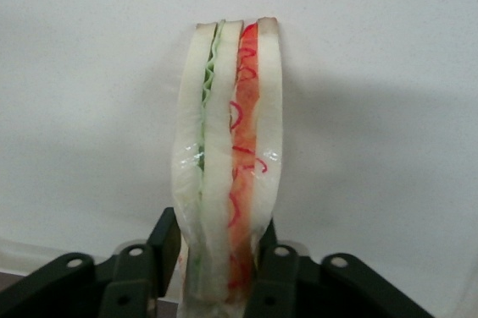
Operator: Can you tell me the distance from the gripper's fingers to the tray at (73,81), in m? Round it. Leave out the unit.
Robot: 0.13
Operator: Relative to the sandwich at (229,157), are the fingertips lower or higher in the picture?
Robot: lower
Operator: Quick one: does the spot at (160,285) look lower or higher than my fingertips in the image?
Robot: lower
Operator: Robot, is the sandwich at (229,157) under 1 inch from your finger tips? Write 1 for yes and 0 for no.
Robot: 0
